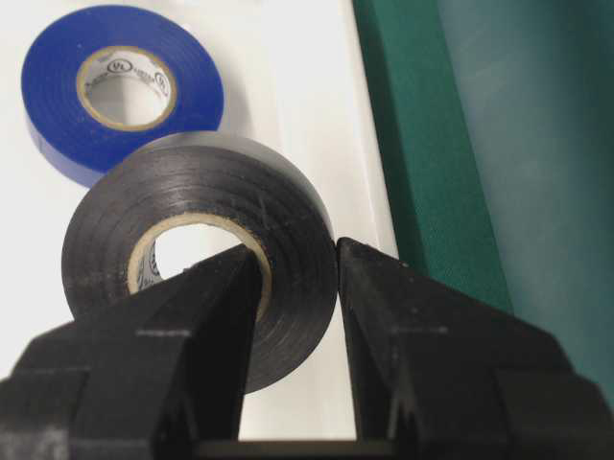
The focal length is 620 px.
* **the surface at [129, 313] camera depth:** 4 in.
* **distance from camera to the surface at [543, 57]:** 10 in.
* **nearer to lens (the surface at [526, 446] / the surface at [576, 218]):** The surface at [526, 446].
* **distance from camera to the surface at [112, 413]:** 3 in.
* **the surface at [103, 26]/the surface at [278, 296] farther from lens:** The surface at [103, 26].
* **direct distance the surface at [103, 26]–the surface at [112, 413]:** 8 in.
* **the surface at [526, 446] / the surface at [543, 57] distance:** 9 in.
